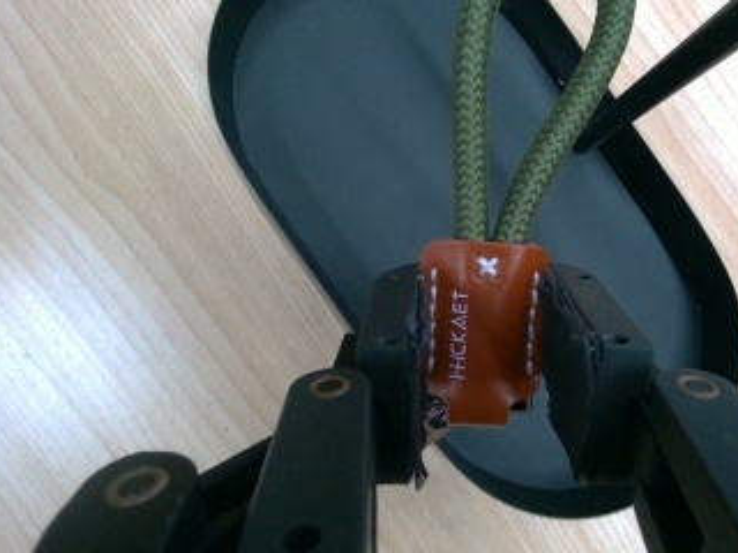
**Could you tell me the width of the brown leather tag at (483, 275)?**
That'd be about 1.9 centimeters.

